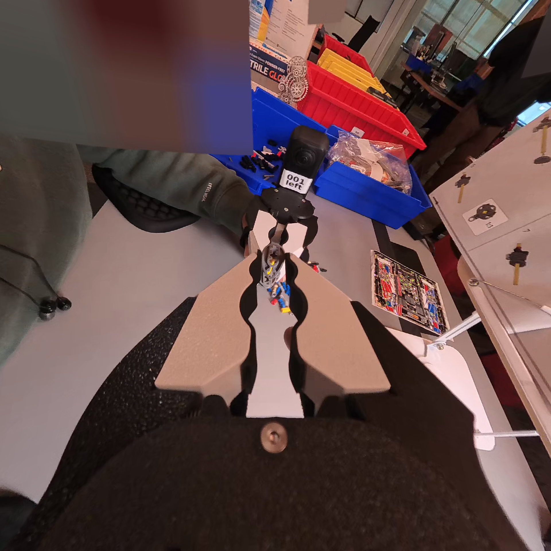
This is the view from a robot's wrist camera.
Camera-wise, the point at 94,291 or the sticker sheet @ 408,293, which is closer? I'd say the point at 94,291.
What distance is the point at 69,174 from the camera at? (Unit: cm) The camera is 26.0 centimeters from the point at 69,174.
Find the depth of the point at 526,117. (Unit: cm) Around 248.7 centimeters.
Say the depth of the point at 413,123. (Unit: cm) It's about 351.7 centimeters away.
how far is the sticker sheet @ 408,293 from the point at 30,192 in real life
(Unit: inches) It's about 24.6 inches.
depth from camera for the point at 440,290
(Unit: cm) Approximately 57.5 centimeters.
